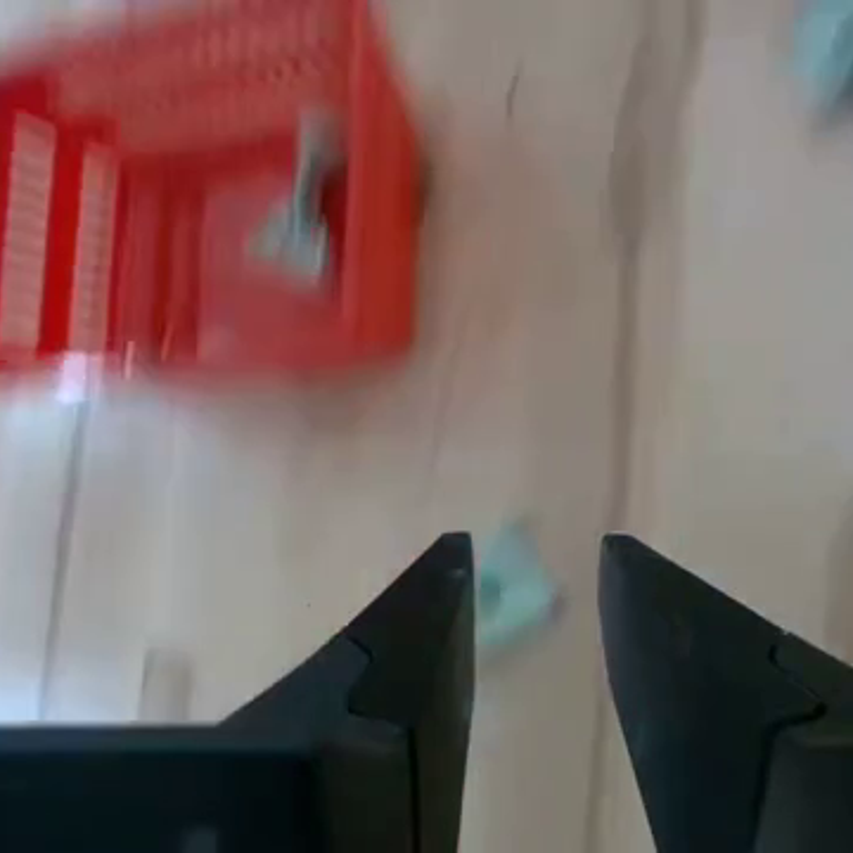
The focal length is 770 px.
To center the red basket at [138, 122] on the gripper's axis, what sideways and vertical motion is required in millimeters? -> left by 128 mm and up by 68 mm
How far forward, along the gripper's axis, is the red basket at [138, 122] from the tips of the jaws in millimeters? -> 194 mm
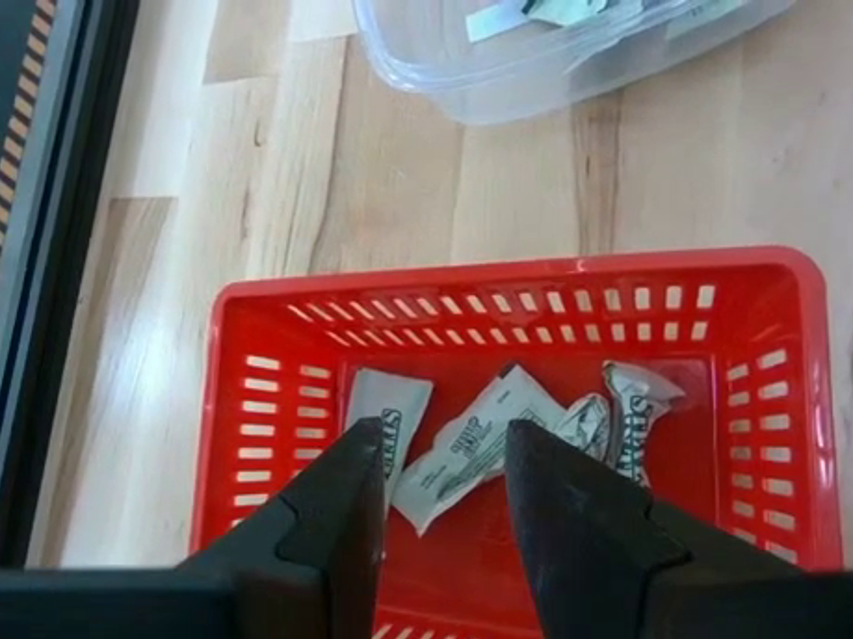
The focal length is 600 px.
To center the red basket at [707, 314] on the gripper's axis, what sideways and vertical motion is required in millimeters? -> right by 68 mm and up by 11 mm
How far forward, along the gripper's axis, is the red basket at [707, 314] from the tips of the jaws in millimeters? -> 46 mm
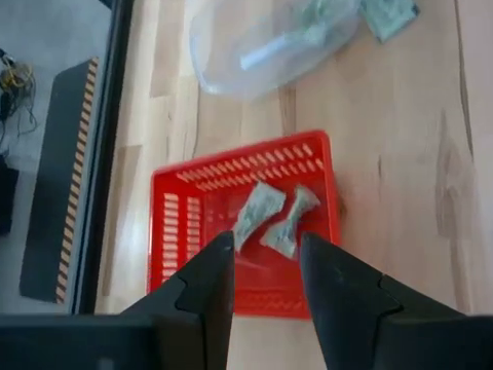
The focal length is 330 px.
How far forward, along the gripper's axis, is the red basket at [201, 188] from the tips of the jaws in millimeters? -> 182 mm
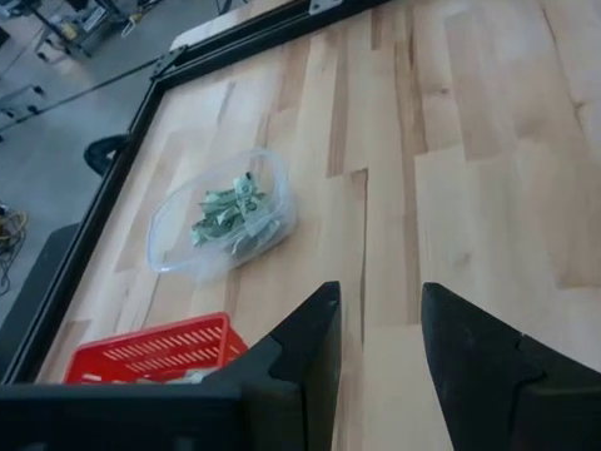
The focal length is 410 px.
How far forward, along the gripper's axis, is the red basket at [154, 355] from the tips of the jaws in millimeters? -> 170 mm
